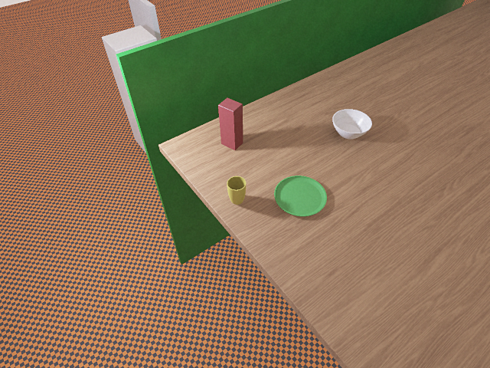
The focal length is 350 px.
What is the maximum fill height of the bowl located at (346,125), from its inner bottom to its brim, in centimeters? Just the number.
4
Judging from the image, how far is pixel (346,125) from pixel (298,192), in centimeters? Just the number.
32
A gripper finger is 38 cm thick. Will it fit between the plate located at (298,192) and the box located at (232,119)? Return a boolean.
false
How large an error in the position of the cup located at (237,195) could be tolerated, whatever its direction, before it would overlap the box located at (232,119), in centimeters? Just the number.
16
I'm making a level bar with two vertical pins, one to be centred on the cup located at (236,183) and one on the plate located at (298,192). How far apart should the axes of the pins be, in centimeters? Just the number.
16
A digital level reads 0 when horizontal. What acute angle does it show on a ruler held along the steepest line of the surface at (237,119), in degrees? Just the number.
90
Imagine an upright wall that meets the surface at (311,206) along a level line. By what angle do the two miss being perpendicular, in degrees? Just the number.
1
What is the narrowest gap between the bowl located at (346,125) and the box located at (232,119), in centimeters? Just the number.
27
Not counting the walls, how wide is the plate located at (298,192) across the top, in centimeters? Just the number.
13
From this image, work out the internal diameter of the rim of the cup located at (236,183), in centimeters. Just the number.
4
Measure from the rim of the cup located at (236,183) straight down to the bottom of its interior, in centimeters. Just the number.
6
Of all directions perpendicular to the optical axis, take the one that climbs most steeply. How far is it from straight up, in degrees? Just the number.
49
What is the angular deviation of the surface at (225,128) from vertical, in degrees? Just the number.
0
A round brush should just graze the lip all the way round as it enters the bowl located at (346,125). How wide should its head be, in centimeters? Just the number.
11
